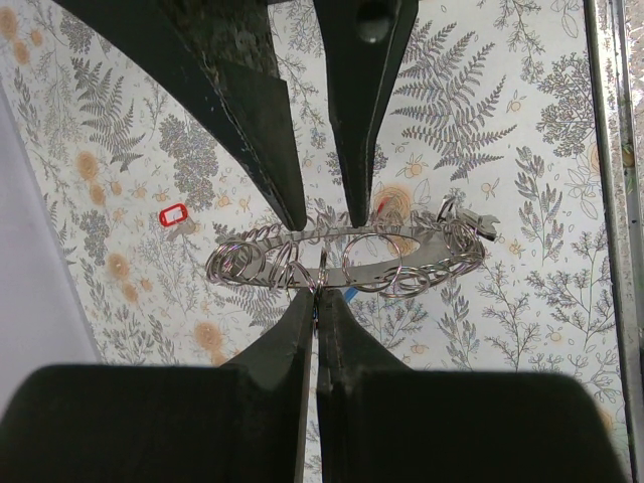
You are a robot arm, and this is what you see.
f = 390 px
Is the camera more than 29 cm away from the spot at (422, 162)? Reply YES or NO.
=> YES
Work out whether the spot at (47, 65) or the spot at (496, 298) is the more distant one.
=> The spot at (47, 65)
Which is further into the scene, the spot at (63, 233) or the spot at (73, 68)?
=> The spot at (63, 233)
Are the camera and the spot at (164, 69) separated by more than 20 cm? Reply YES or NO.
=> NO
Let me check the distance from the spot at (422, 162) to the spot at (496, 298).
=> 15.2 cm
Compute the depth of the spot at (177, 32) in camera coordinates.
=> 8.2 cm
